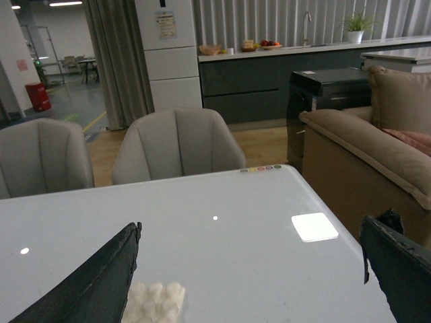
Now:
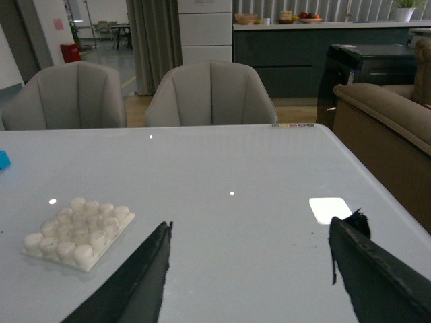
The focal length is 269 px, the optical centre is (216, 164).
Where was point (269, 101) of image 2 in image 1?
[235, 143]
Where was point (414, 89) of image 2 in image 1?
[372, 110]
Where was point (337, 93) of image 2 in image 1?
[303, 120]
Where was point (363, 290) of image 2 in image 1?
on the gripper
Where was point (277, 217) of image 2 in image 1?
[248, 285]
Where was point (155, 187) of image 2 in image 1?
hidden
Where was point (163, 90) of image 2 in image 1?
[129, 142]
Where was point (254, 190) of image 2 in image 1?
[225, 254]
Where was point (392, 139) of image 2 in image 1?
[358, 165]
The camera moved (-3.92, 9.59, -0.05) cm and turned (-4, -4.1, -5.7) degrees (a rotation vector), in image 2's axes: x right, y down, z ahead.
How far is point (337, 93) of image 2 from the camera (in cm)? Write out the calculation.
In image 1: (303, 120)
Lens distortion: small
With the camera's turn undone = (303, 120) rotated by (4, 4.1, 5.7) degrees = (331, 109)
Disparity in y = 109 - 93 = 16 px
Pixels from centre = 109 - 164 = -55 px
Depth = (focal length × move down - pixels from centre × move ahead) / disparity = (269 × 9.59 - (-55) × (-0.05)) / 16 = (2579.71 - 2.75) / 16 = 2576.96 / 16 = 161.1 cm
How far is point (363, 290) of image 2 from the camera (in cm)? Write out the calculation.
In image 1: it moves with the camera, so can't triangulate
Depth ≈ 7.8 cm
